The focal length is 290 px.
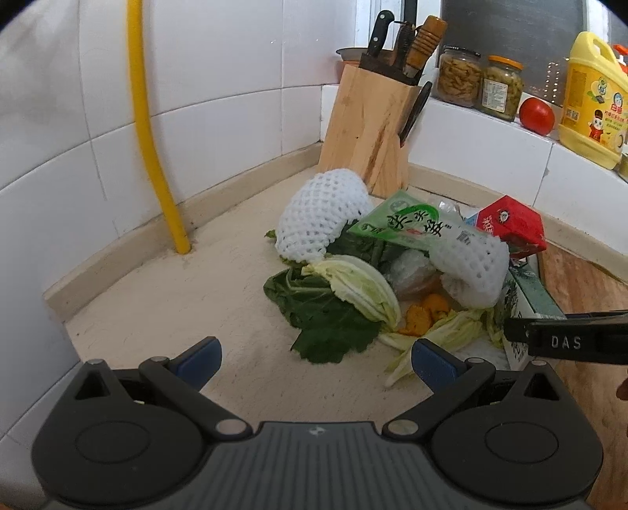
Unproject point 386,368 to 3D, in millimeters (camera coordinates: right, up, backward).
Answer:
(58, -80, -227)

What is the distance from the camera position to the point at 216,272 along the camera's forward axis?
12.40 inches

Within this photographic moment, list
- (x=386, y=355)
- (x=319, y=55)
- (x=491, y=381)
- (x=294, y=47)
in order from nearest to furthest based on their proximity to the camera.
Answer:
1. (x=491, y=381)
2. (x=386, y=355)
3. (x=294, y=47)
4. (x=319, y=55)

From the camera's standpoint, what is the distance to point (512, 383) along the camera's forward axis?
0.076m

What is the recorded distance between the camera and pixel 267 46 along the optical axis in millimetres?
350

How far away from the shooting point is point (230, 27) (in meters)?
0.282

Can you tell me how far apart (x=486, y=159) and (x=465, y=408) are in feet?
1.616

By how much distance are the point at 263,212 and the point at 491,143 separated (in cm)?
39.8

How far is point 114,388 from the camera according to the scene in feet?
0.213

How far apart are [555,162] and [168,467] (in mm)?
569

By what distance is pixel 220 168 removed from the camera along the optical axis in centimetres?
39.8

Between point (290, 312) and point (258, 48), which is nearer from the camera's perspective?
point (290, 312)

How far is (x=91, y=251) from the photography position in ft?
0.877

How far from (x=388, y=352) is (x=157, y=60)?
1.297ft

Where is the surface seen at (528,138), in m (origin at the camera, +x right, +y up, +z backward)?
(0.353, 0.220, -0.353)

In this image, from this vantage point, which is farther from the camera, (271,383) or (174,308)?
(174,308)

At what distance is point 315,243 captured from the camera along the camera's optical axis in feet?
0.893

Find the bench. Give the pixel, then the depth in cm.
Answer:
(177, 297), 28.3 cm
